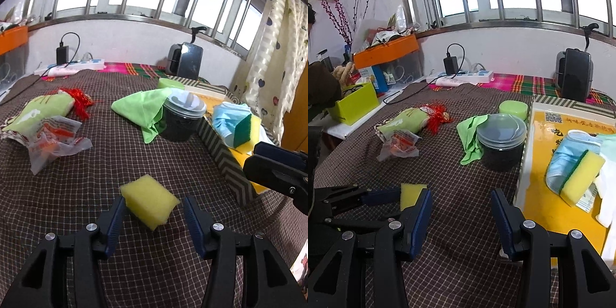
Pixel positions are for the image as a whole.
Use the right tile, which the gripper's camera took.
<question>Give me the depth of the spot at pixel (536, 229). (in m) Answer in JSON.</question>
<answer>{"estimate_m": 0.072}</answer>
<question>Report the point-to-point distance between the spot at pixel (415, 223) and the spot at pixel (465, 93). (in m) Answer in JSON.</question>
<answer>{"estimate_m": 0.411}</answer>
<question>Which would the camera see as farther away: the spot at pixel (505, 222) or the spot at pixel (551, 68)? Answer in JSON.</question>
<answer>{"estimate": "spot at pixel (551, 68)"}</answer>
